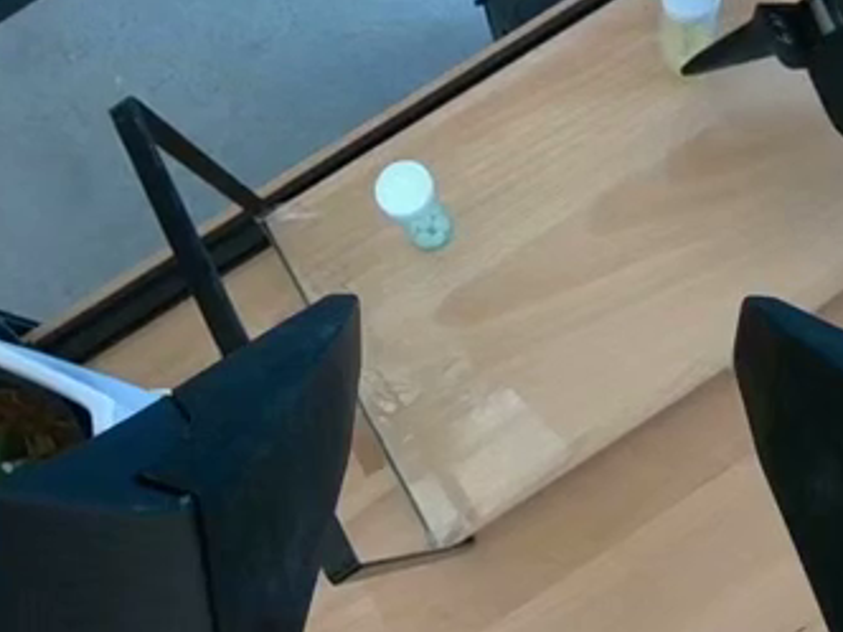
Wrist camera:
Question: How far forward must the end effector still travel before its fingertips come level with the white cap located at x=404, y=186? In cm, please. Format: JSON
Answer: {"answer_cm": 25.9}

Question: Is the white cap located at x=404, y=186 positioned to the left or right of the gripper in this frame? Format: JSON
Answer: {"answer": "left"}

